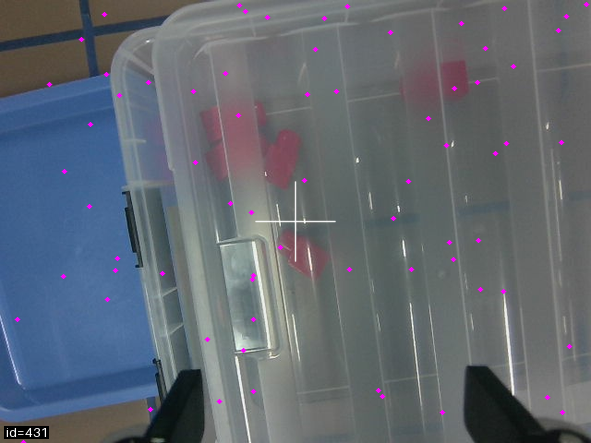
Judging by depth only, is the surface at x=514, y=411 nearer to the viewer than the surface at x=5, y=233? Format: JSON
{"estimate": true}
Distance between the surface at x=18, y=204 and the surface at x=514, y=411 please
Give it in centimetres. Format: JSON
{"estimate_cm": 50.1}
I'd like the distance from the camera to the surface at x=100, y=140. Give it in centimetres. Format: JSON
{"estimate_cm": 45.0}
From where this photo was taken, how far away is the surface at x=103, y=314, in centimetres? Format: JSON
{"estimate_cm": 46.8}
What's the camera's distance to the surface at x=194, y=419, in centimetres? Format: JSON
{"estimate_cm": 13.4}
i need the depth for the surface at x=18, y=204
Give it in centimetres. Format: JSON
{"estimate_cm": 45.8}
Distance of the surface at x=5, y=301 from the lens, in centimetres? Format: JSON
{"estimate_cm": 46.9}
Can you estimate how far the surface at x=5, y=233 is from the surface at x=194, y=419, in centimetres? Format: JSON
{"estimate_cm": 43.7}
